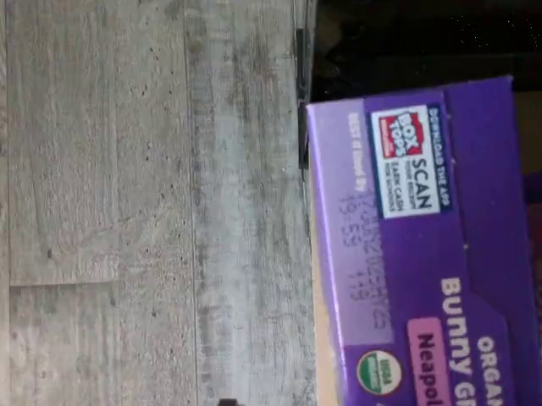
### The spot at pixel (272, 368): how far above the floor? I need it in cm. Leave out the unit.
0.0

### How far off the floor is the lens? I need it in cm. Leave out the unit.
39.0

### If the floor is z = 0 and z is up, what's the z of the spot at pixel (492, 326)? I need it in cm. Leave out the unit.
27.5

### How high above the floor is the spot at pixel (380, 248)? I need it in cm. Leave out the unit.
27.4

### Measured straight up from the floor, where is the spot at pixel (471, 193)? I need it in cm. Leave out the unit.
27.5

